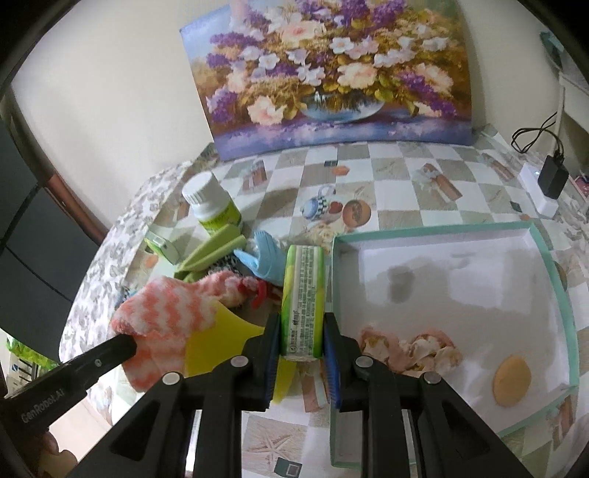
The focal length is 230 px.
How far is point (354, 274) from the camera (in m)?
0.246
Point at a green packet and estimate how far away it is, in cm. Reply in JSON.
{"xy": [303, 292], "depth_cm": 11.8}
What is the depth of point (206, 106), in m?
0.407
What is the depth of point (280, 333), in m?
0.111
